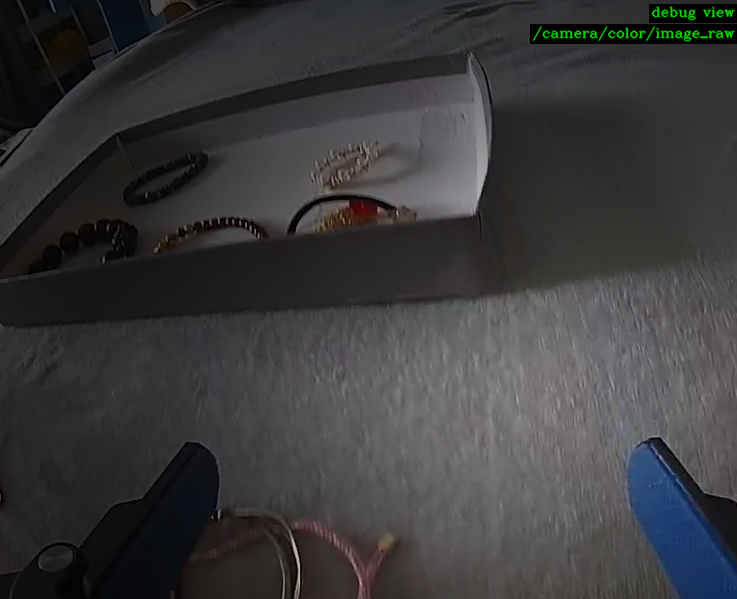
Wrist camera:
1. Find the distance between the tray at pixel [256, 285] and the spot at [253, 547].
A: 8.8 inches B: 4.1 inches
B
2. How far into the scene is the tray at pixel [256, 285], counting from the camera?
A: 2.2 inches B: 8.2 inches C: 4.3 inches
B
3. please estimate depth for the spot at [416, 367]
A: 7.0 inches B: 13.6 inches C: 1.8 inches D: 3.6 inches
A
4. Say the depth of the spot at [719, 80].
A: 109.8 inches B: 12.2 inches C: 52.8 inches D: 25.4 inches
B
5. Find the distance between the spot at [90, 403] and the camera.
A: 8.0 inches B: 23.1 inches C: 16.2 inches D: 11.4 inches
A
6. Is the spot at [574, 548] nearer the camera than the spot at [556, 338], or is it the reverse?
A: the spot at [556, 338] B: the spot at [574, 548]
B
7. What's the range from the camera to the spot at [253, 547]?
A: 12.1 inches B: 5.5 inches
B
